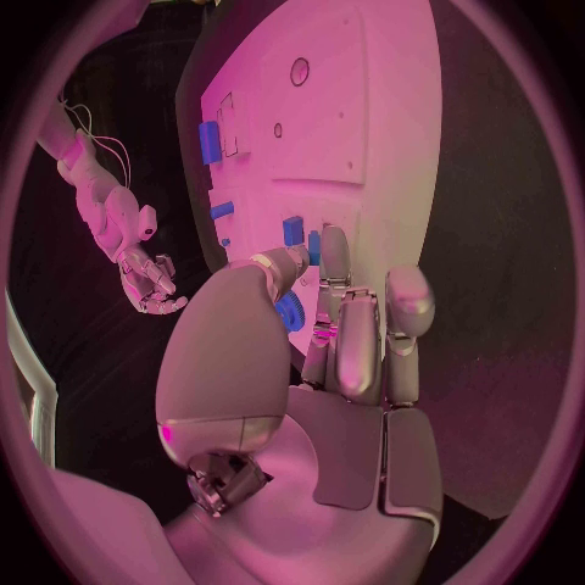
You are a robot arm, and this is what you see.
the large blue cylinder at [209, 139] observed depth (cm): 20
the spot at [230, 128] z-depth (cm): 16
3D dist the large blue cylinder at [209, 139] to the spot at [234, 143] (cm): 8
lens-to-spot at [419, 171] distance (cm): 8
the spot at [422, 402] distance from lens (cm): 15
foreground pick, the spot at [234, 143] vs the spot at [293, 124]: spot at [293, 124]
